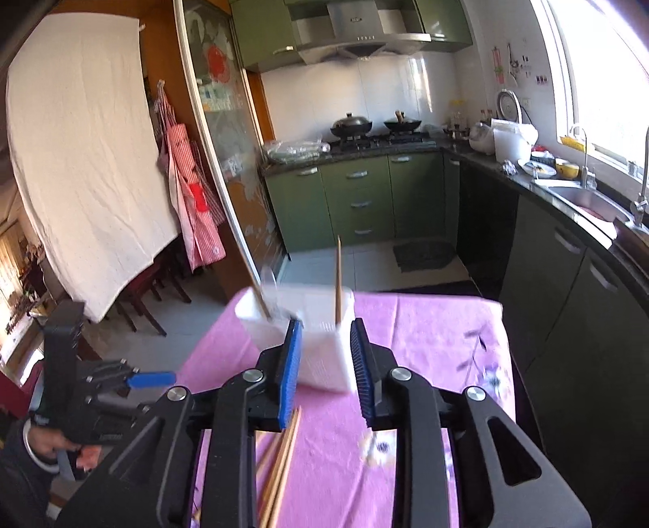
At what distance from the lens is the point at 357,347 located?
0.333 feet

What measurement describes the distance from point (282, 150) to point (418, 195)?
1012 millimetres

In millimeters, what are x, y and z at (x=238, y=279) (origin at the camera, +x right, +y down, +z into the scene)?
(-510, 69, 1469)

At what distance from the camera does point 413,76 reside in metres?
1.546

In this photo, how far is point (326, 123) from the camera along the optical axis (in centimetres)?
185.5

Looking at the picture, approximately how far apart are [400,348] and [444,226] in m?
1.670

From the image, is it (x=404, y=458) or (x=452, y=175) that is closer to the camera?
(x=404, y=458)

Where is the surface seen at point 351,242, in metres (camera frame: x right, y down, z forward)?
(0.223, -0.200, 1.933)

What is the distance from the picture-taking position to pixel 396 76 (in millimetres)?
1570

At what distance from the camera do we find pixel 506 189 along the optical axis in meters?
0.788

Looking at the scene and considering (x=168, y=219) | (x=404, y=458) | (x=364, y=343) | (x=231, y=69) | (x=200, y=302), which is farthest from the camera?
(x=200, y=302)

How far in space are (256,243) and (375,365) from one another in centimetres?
151.3

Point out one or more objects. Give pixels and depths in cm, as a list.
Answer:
- utensil holder (321, 337): 25.7 cm
- loose chopsticks (280, 463): 25.4 cm

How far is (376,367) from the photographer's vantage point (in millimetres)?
86

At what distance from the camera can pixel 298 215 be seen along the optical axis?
183.3 cm

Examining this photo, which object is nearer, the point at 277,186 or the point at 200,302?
the point at 277,186

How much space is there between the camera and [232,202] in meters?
1.262

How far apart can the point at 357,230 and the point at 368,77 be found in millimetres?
1322
